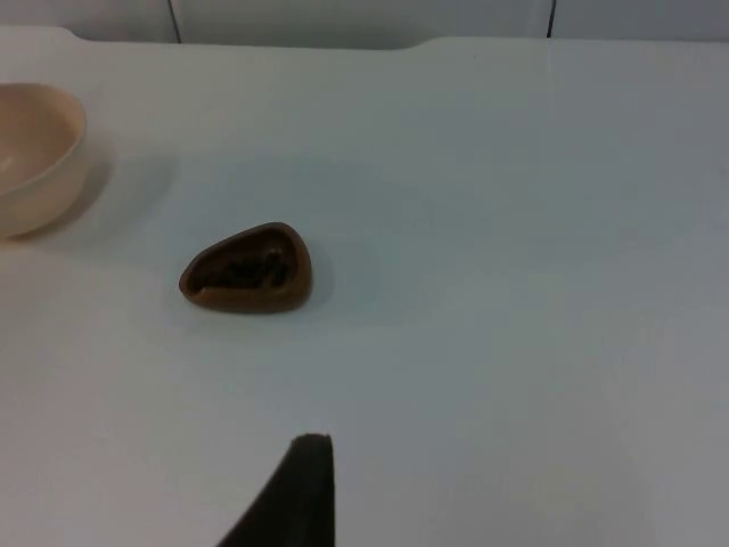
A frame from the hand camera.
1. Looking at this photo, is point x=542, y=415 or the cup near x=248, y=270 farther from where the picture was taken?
The cup near x=248, y=270 sits farther back.
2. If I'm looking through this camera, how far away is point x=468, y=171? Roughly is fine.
Point x=468, y=171 sits about 59 cm away.
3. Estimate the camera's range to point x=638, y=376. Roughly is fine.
Looks like 45 cm.
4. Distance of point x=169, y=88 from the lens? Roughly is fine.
Roughly 69 cm.
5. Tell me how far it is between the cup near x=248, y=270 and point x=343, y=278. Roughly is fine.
It's about 7 cm.
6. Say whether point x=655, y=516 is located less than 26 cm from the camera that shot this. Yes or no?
no
